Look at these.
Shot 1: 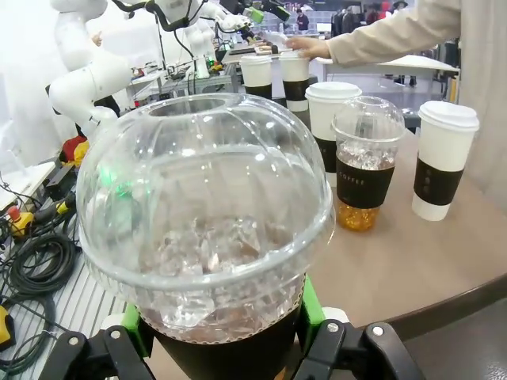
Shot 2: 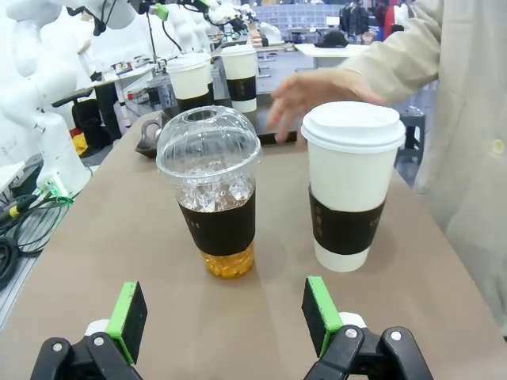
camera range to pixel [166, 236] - 15 inches
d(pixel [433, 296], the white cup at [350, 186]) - 6 inches
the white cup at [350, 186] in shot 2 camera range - 9 inches
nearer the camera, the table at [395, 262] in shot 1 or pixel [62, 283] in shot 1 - The table at [395, 262] in shot 1
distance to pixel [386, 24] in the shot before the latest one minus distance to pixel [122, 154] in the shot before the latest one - 17 inches
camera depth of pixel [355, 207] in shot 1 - 14 inches
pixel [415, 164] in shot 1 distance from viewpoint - 20 inches
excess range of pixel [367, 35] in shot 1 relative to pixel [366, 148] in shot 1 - 10 inches
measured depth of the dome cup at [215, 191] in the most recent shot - 9 inches
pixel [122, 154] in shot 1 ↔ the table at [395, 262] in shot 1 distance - 14 inches
